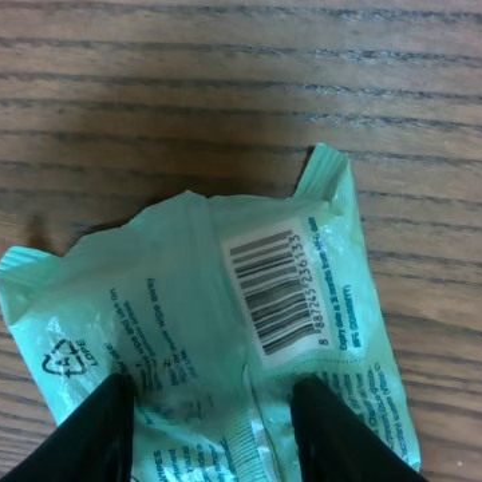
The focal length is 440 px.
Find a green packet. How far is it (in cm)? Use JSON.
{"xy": [210, 300], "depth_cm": 8.7}
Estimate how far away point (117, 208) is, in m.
0.103
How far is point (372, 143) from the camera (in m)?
0.098
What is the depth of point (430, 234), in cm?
10.2
